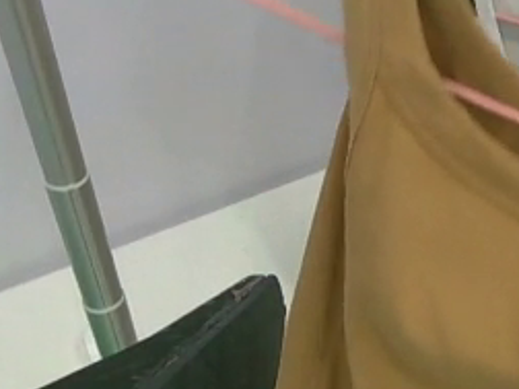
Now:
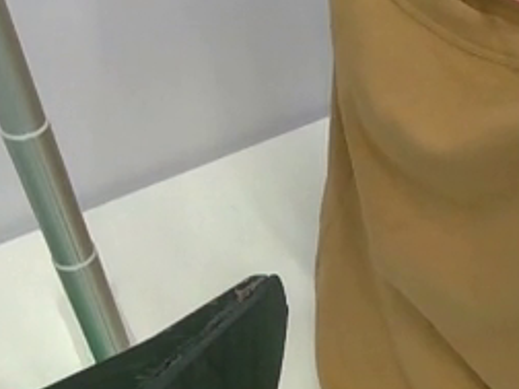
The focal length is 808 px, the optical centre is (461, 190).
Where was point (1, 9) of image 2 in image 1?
[53, 71]
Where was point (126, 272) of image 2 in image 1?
[142, 314]
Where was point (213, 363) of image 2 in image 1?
on the gripper
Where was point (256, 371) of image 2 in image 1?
on the gripper
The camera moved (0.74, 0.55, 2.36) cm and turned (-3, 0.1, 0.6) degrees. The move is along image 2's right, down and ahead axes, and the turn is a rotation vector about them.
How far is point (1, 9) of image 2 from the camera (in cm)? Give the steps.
In image 1: (53, 71)
Lens distortion: too large to triangulate
Depth ≈ 33.5 cm
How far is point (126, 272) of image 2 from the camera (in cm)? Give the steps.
In image 1: (142, 314)
Lens distortion: small
With the camera's turn undone = (142, 314) rotated by (3, -0.1, -0.6) degrees = (144, 274)
Disparity in x = 144 − 126 = 18 px
Pixels from centre = 144 − 461 = -317 px
Depth = (focal length × move right − pixels from centre × move ahead) ÷ disparity = (808 × 0.74 − (-317) × 2.36) ÷ 18 = (597.92 − (-748.12)) ÷ 18 = 1346.04 ÷ 18 = 74.8 cm
